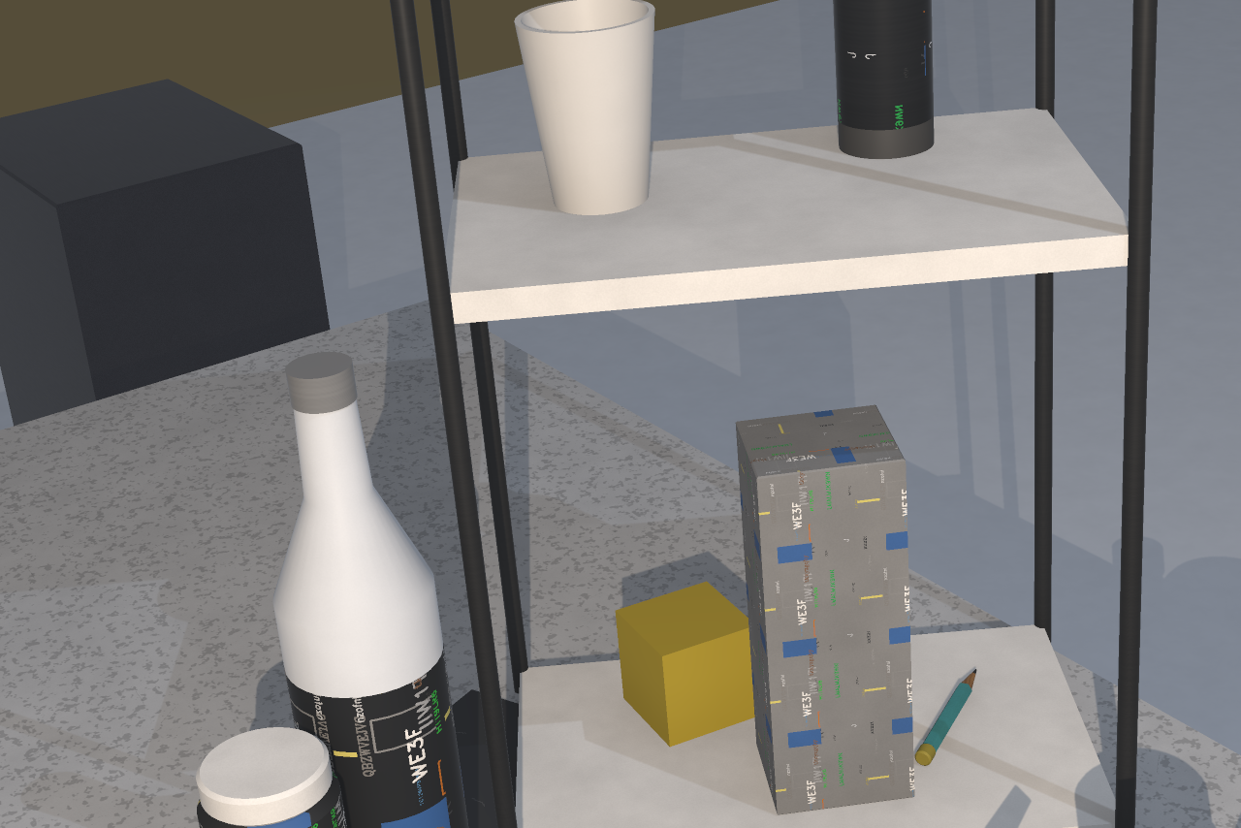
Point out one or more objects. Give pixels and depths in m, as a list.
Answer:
- block (686,662): 1.119 m
- cup (591,99): 0.959 m

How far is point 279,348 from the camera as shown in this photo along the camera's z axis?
1.747 meters

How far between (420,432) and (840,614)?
0.612 m

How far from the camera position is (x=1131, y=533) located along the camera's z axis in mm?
967

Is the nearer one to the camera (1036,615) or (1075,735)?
(1075,735)

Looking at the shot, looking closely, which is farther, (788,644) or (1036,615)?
(1036,615)

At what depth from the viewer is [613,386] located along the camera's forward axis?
12.612 feet

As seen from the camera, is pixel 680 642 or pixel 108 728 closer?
pixel 680 642

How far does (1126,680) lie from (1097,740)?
145 mm

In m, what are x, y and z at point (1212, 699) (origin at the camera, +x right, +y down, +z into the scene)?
(0.789, 0.380, 2.757)

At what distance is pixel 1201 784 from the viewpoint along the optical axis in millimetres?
1091

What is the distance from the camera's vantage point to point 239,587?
1.374 m

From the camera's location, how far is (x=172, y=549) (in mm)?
1431

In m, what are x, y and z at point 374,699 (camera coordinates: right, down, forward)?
(-0.113, 0.132, 0.955)

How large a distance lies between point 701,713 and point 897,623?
0.154 metres

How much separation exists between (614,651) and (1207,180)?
11.932 feet

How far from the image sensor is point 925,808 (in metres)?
1.066

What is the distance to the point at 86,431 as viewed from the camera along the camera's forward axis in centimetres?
162.4
